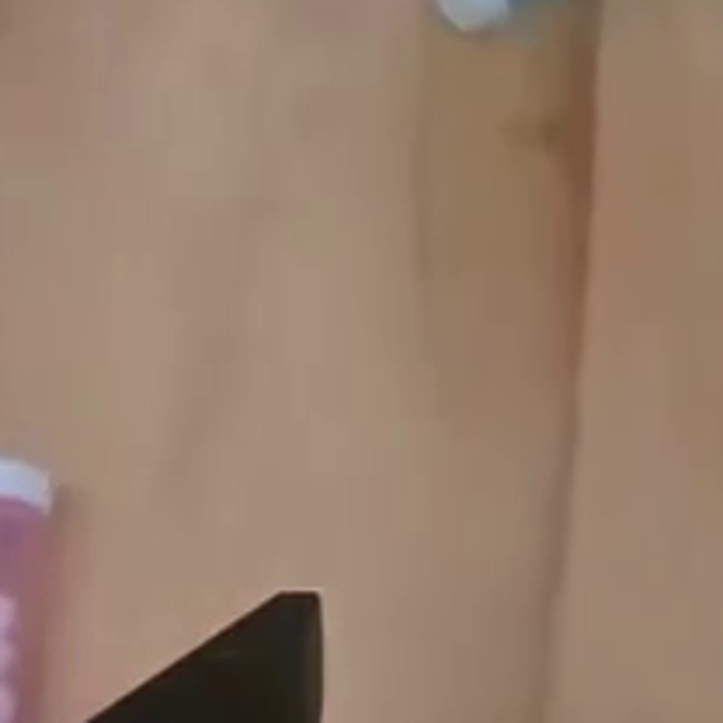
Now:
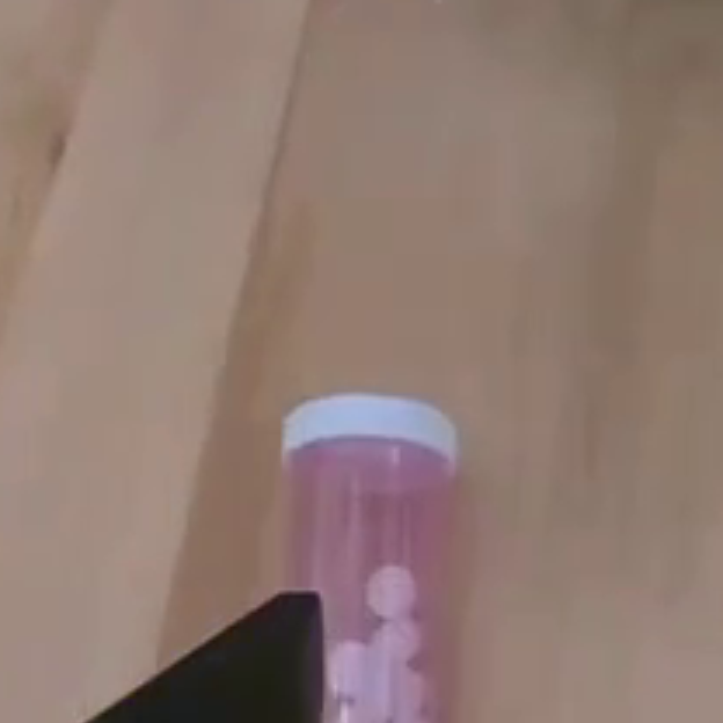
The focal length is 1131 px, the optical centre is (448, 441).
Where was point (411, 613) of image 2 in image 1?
[7, 635]
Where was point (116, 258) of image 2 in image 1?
out of view
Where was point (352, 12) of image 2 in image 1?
[13, 48]
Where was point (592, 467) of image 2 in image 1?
[177, 506]
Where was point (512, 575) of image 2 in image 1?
[100, 601]
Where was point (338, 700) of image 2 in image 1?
out of view
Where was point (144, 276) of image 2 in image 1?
out of view
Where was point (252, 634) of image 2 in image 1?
on the gripper
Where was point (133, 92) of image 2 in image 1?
out of view
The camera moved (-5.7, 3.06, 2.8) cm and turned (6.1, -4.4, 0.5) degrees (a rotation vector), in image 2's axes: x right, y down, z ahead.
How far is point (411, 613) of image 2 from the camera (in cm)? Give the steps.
Same point in image 1: (7, 635)
Lens distortion: small
With the camera's turn undone = (7, 635) rotated by (-6.1, 4.4, -0.5) degrees = (97, 758)
Parallax in x = 97 - 411 = -314 px
Pixels from centre = 97 - 448 = -351 px
Depth = (focal length * move right - pixels from centre * move ahead) / parallax = (1131 * (-5.7) - (-351) * 2.8) / (-314) = (-6446.7 - (-982.8)) / (-314) = -5463.9 / (-314) = 17.4 cm
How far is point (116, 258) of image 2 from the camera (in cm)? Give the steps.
Same point in image 1: out of view, so can't triangulate
Estimated depth ~ 21.7 cm
